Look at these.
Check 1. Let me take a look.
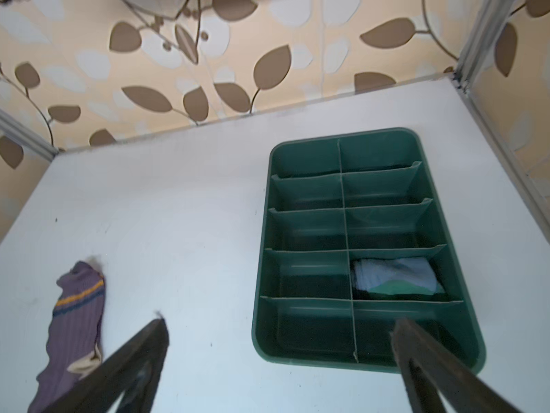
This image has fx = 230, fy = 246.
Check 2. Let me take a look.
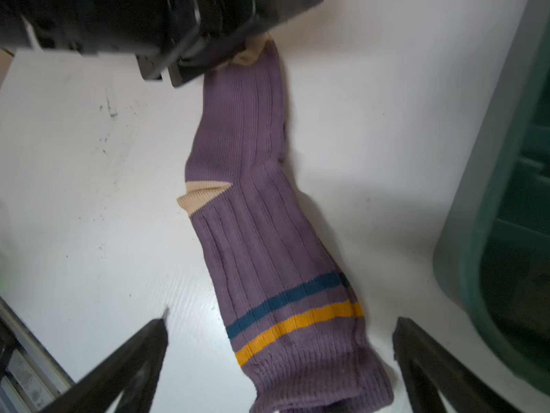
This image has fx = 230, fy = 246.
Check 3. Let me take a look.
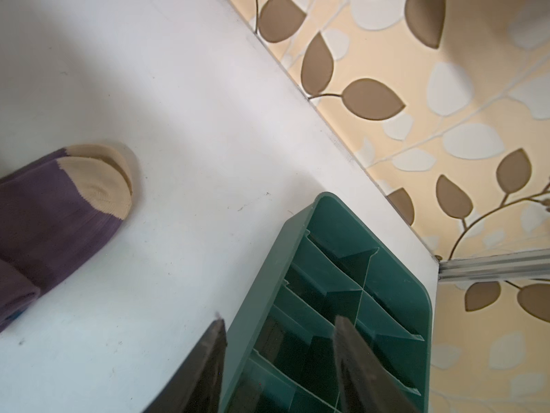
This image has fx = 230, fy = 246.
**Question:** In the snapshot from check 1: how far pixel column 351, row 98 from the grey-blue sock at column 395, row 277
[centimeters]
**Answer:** About 40.6 cm.

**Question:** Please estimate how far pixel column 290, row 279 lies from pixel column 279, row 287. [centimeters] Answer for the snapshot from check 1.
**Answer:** About 2.2 cm.

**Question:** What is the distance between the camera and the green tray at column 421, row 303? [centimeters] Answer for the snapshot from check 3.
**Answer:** About 33.0 cm.

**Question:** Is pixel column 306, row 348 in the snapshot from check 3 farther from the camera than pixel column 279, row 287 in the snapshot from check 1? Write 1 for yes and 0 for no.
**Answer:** 0

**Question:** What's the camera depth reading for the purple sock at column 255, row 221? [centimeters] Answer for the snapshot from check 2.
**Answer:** About 18.6 cm.

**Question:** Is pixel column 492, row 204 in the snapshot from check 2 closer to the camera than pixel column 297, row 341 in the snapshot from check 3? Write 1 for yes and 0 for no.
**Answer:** 1

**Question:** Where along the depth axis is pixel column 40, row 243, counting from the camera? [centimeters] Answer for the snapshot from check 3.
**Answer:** About 19.6 cm.

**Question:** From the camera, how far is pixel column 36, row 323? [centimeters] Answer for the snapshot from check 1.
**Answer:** About 46.0 cm.

